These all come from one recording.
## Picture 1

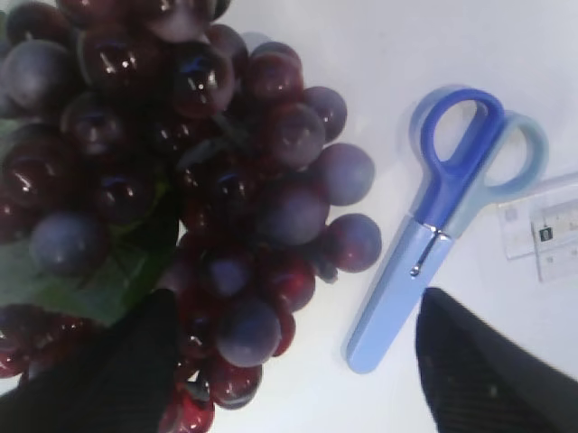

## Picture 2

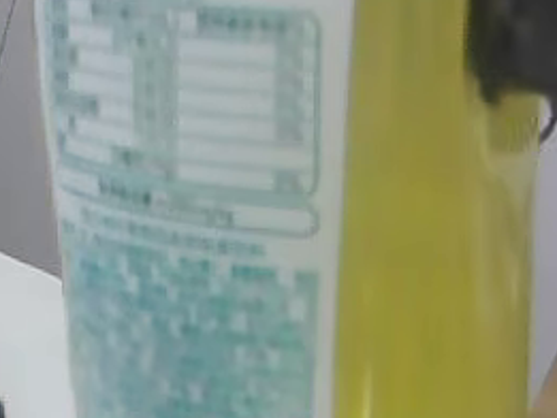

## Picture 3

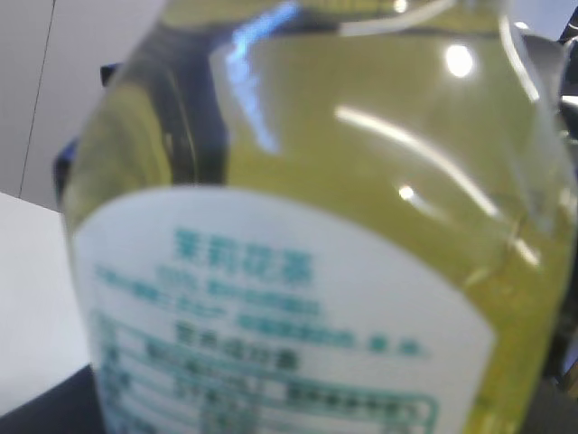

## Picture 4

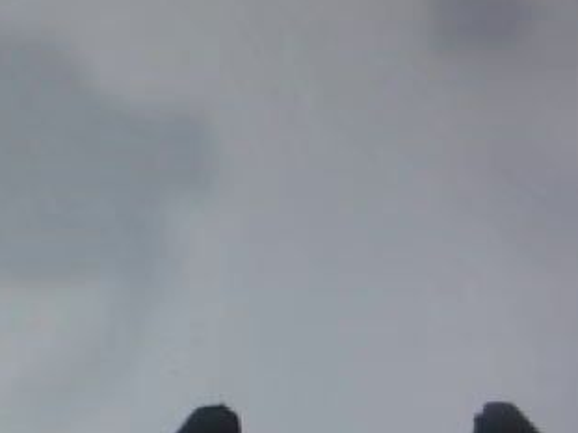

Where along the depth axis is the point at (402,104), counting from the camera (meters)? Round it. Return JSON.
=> {"answer_m": 0.25}
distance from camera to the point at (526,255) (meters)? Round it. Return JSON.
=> {"answer_m": 0.26}
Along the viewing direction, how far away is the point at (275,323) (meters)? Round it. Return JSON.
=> {"answer_m": 0.25}
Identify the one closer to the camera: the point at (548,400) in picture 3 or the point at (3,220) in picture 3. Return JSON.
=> {"answer": "point at (548,400) in picture 3"}
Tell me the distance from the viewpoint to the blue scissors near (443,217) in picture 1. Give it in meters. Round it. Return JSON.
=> {"answer_m": 0.17}
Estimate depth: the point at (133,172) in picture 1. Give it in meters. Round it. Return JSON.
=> {"answer_m": 0.12}
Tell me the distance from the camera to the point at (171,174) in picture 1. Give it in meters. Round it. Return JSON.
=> {"answer_m": 0.13}
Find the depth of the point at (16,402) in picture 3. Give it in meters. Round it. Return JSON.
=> {"answer_m": 0.39}
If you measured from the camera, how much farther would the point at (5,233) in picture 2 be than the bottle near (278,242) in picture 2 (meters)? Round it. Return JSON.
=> {"answer_m": 1.40}
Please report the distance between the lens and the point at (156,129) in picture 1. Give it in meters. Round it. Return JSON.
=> {"answer_m": 0.12}
